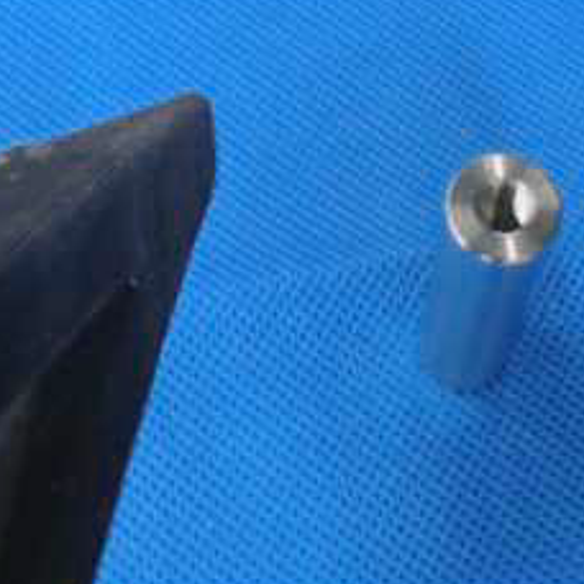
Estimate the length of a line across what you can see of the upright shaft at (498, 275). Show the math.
True span ≈ 1.1 cm
Edge pixels: (436, 263), (533, 283)
Apparent span = √((533 − 436)² + (283 − 263)²) = 99 px
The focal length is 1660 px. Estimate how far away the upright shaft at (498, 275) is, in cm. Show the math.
Depth = focal length × true span / apparent span = 1660 × 1.1 / 99 = 18.4 cm
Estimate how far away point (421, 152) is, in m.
0.230
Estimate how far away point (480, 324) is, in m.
0.189
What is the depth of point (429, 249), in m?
0.223
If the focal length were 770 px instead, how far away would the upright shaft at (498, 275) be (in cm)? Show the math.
Depth = focal length × true span / apparent span = 770 × 1.1 / 99 = 8.6 cm
